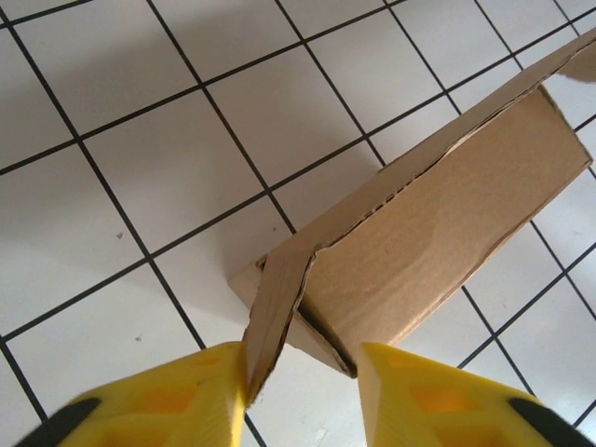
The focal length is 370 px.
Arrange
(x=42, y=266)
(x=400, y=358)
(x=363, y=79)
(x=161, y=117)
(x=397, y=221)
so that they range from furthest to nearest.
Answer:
1. (x=363, y=79)
2. (x=161, y=117)
3. (x=42, y=266)
4. (x=397, y=221)
5. (x=400, y=358)

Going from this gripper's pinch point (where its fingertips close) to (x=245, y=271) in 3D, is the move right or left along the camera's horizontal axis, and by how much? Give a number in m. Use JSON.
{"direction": "left", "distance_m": 0.037}

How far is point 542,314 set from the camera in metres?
0.322

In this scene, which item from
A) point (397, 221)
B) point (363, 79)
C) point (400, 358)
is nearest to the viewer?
point (400, 358)

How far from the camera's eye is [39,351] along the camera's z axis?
23.1 cm

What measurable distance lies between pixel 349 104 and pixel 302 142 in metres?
0.058

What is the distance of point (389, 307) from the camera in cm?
12.8

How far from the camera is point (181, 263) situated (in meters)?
0.262

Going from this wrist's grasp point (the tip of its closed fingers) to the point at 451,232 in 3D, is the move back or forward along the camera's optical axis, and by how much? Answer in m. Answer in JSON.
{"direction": "forward", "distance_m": 0.047}

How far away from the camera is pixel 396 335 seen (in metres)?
0.127

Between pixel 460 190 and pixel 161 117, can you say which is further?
pixel 161 117

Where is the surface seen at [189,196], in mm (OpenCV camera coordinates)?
(-79, -21, 272)

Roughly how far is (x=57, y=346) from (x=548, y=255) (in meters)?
0.403

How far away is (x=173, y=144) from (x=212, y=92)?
0.177ft

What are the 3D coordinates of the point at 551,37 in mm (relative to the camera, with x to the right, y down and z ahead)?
(276, -203, 393)

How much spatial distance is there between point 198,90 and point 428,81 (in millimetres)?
211

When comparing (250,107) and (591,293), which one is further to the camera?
(591,293)

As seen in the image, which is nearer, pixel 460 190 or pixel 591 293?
pixel 460 190

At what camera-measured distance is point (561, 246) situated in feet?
1.120

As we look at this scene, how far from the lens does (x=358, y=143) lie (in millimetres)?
313

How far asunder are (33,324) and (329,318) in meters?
0.213

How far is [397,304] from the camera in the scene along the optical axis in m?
0.129

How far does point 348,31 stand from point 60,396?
0.361 metres

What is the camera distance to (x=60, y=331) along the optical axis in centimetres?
23.6

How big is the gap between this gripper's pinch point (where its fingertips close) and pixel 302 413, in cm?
19.4

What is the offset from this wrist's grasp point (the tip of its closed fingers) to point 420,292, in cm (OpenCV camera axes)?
(4.4, -1.0, 3.9)

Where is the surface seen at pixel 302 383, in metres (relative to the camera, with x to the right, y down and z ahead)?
(0.004, 0.113, 0.264)
